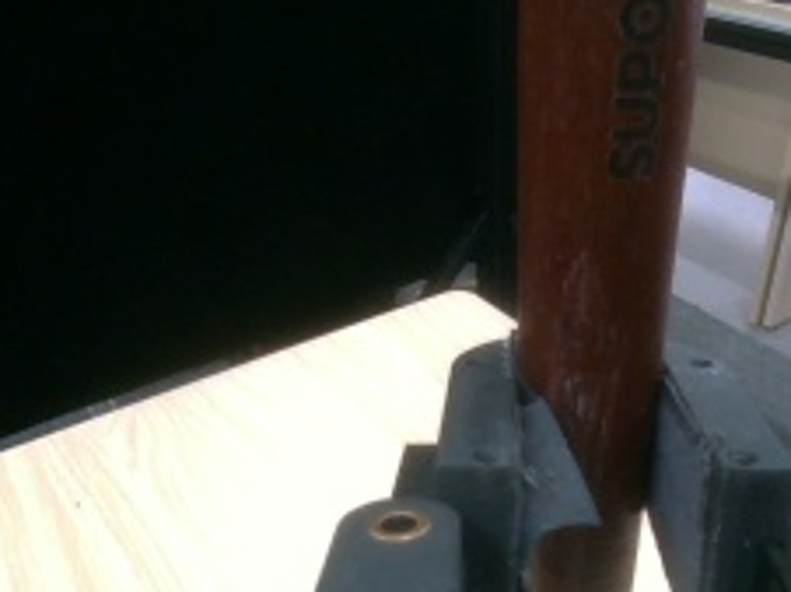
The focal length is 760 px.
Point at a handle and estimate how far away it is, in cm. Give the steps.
Position in the image: (603, 194)
Endpoints: (519, 278), (670, 278)
Apparent size = 670 − 519 = 151 px
Physical size ≈ 1.7 cm
Depth = focal length × physical size ÷ apparent size = 760 × 1.7 ÷ 151 = 8.6 cm
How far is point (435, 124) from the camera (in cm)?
120.2
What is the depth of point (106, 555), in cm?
49.8
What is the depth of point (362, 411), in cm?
62.6
